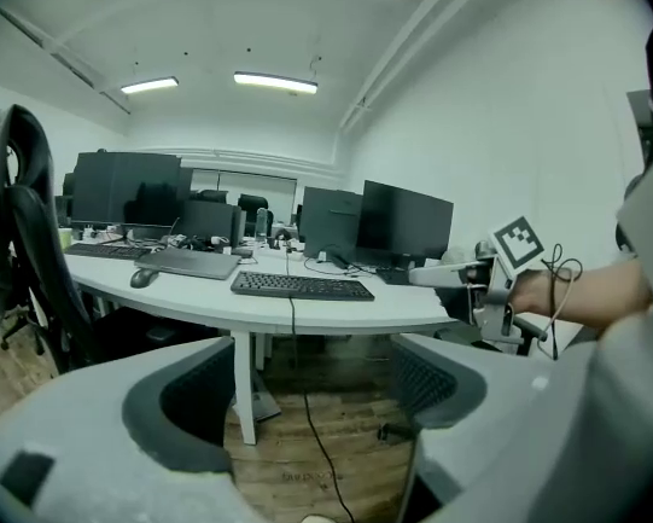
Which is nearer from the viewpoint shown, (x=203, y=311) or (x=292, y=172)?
(x=203, y=311)

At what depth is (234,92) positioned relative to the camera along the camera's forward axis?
2.419 meters

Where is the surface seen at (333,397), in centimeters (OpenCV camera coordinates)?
(5.4, 88.3, 103.4)

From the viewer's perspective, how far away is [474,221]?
1.127 meters

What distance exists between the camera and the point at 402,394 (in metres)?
0.080

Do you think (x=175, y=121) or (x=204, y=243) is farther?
(x=175, y=121)

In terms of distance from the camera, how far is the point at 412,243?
99.0cm

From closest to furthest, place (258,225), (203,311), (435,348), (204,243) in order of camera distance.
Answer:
(435,348) < (203,311) < (204,243) < (258,225)

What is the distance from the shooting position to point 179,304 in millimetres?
362

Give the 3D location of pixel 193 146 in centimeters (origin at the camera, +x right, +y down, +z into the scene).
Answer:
(-258.9, -223.0, 266.4)

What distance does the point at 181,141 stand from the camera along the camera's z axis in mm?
2597

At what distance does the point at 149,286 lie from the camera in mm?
380

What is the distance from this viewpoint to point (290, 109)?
9.129 feet

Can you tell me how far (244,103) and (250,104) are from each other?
0.411 ft

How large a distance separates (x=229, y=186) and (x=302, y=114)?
2149 mm

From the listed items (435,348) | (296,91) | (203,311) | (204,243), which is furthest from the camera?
(296,91)

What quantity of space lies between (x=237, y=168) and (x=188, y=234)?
317.8 centimetres

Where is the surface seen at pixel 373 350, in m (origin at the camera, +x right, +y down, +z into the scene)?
(0.434, 0.822, 1.572)

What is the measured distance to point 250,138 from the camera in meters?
2.880

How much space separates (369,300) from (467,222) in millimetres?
1195

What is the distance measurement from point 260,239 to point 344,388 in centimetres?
124.4

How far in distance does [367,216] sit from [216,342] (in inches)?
35.88
